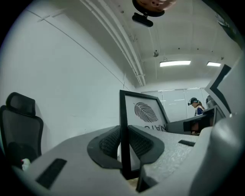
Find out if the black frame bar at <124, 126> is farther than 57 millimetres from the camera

Yes

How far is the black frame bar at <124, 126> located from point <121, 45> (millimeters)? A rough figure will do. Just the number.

1708

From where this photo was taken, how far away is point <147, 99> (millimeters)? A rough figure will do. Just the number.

172

